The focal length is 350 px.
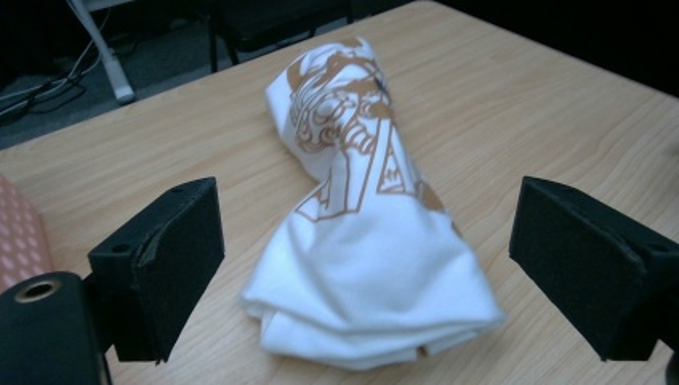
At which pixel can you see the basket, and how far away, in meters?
(20, 241), 0.229 meters

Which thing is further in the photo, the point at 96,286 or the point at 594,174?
the point at 594,174

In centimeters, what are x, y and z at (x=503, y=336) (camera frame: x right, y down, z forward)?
(10.4, 9.0, 21.6)

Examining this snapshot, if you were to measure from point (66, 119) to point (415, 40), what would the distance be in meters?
1.54

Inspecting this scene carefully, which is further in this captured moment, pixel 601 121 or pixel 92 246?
pixel 601 121

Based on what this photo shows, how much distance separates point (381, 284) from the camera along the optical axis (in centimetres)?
19.0

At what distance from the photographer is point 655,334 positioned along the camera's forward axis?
6.4cm

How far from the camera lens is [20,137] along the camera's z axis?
134.0 cm

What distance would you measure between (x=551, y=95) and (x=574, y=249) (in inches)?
14.90

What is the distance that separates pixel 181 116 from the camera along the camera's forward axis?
0.37 m

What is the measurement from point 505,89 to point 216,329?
37.7cm

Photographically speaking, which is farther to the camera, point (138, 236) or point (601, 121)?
point (601, 121)

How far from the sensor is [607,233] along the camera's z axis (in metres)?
0.07

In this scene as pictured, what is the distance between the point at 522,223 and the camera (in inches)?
3.64

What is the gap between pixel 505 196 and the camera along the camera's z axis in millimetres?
289

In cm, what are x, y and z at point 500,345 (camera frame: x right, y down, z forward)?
(10.0, 9.5, 21.2)

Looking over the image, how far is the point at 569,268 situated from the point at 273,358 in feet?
0.60

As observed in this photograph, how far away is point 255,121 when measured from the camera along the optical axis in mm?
365
